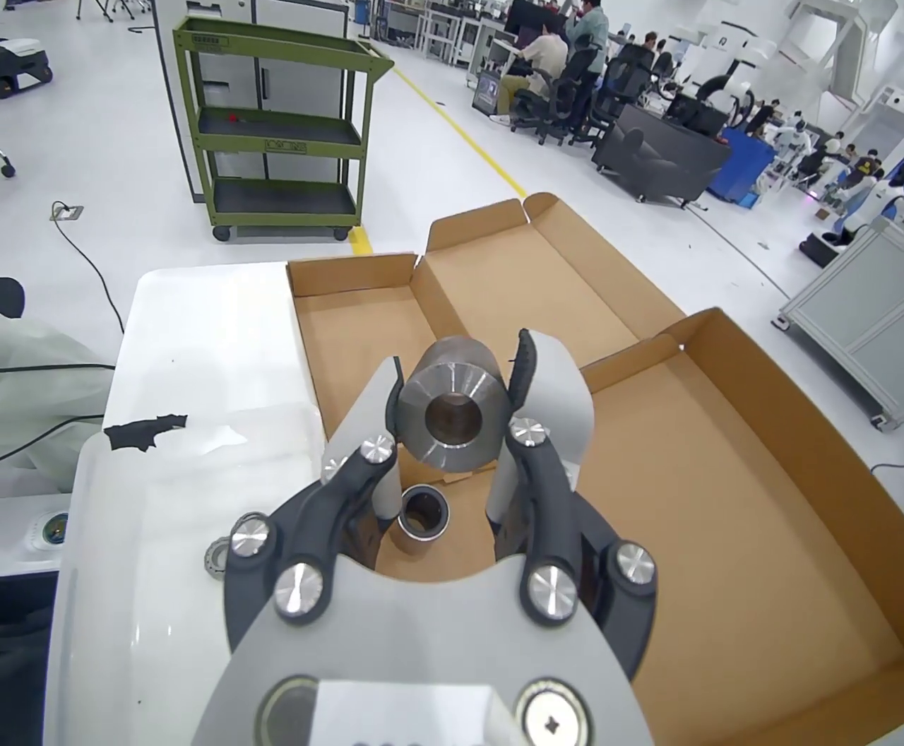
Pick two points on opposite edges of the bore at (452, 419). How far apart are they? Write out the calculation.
Actual span ≈ 1.9 cm
Edges: (424, 419), (482, 419)
Span in pixels = 482 − 424 = 58 px
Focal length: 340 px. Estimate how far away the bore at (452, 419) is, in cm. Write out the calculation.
Depth = focal length × actual span ÷ span in pixels = 340 × 1.9 ÷ 58 = 11.1 cm
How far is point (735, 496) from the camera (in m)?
0.27
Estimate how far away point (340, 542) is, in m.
0.07
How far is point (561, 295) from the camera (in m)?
0.49
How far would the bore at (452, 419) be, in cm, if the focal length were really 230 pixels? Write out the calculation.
Depth = focal length × actual span ÷ span in pixels = 230 × 1.9 ÷ 58 = 7.5 cm
